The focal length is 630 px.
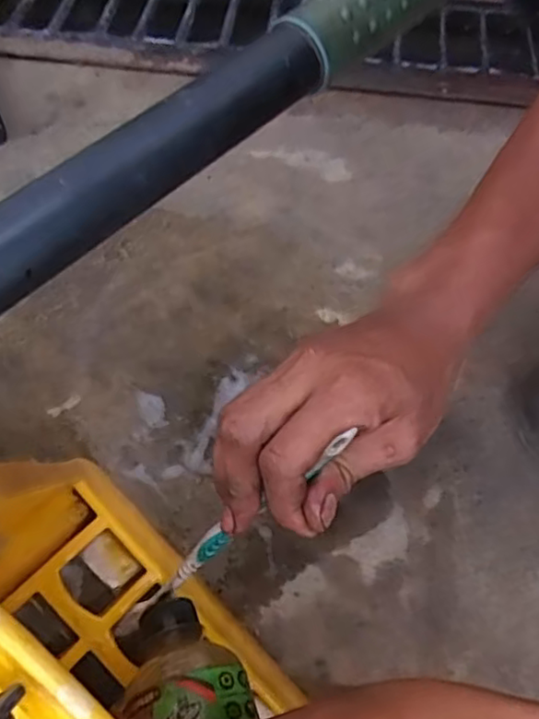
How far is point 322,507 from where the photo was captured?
30.2cm

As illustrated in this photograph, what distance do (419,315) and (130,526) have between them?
0.199 m

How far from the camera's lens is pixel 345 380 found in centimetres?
29.1

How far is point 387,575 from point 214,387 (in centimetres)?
18.5

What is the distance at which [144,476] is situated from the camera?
0.458 metres

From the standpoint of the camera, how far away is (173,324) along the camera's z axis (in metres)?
0.509

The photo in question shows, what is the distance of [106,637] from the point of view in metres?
0.338

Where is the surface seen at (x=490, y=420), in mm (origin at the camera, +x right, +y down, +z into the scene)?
(169, 44, 478)

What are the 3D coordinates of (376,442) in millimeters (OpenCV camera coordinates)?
(54, 39, 315)

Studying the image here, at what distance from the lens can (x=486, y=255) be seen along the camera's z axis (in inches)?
13.89

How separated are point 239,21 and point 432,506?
61.7cm

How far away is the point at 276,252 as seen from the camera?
0.551m

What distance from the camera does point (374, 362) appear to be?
303 mm

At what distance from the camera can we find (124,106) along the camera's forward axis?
0.683m

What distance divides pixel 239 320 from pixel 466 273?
0.714ft

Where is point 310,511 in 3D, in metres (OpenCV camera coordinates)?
(0.020, 0.070, 0.301)

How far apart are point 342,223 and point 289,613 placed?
13.33 inches

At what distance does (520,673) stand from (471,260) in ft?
0.837
